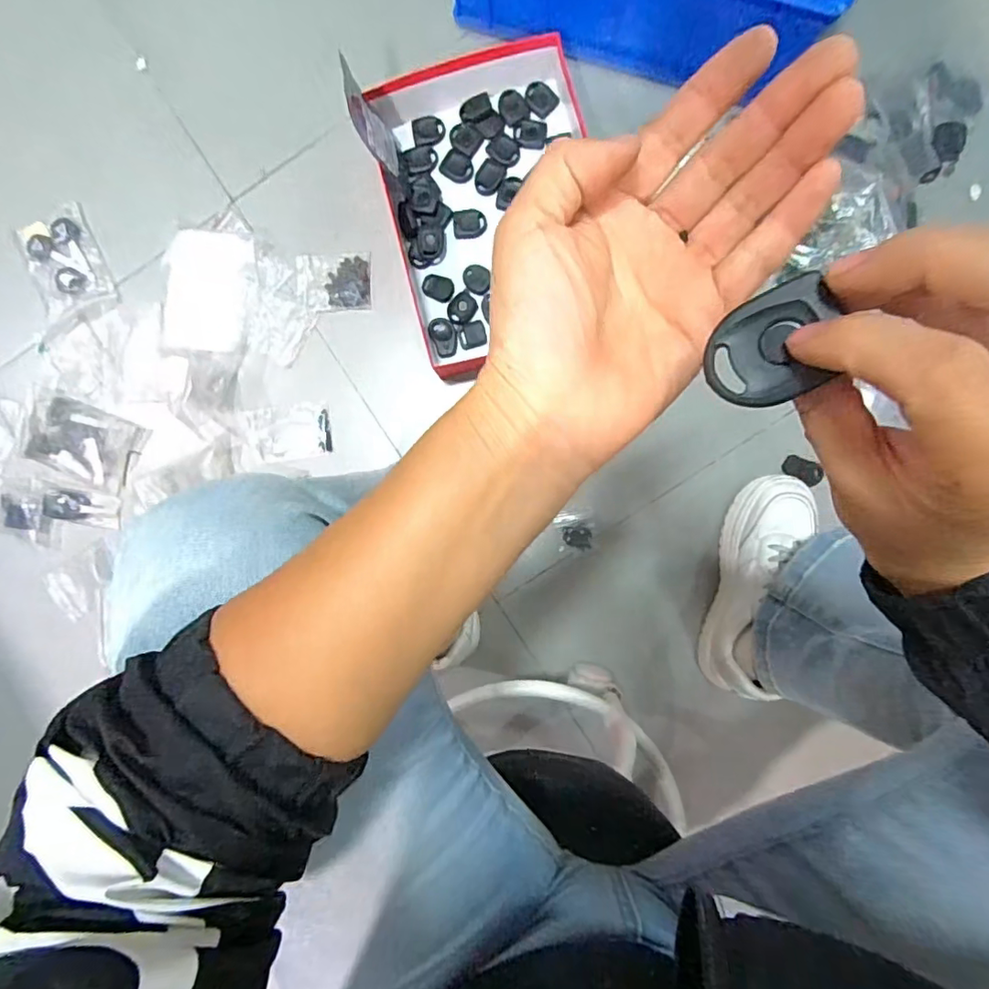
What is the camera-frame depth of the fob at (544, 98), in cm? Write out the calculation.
Opposite edges: (528, 86), (553, 111)
Real size across the view ≈ 4.2 cm
Size in the image = √((553 − 528)² + (111 − 86)²) = 35 px
Focal length ≈ 540 px
Depth = focal length × real size / size in the image = 540 × 4.2 / 35 = 64.8 cm
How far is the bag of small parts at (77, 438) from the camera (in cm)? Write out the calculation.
Opposite edges: (31, 408), (139, 455)
Real size across the view ≈ 14.6 cm
Size in the image = √((139 − 31)² + (455 − 408)²) = 118 px
Depth = focal length × real size / size in the image = 540 × 14.6 / 118 = 66.8 cm
